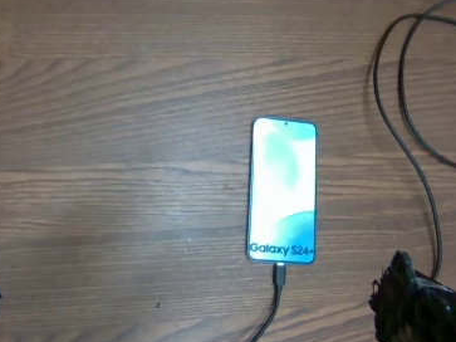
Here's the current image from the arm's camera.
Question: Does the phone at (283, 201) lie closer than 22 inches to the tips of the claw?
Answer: yes

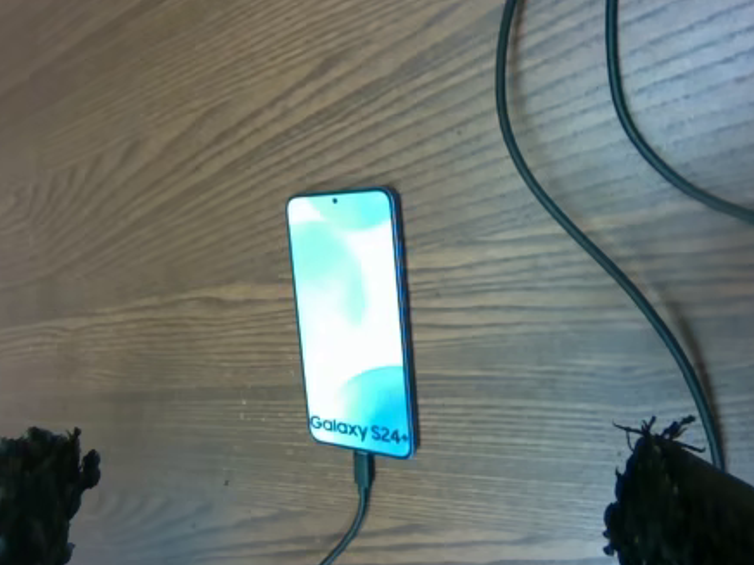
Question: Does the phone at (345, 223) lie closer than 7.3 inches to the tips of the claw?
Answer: no

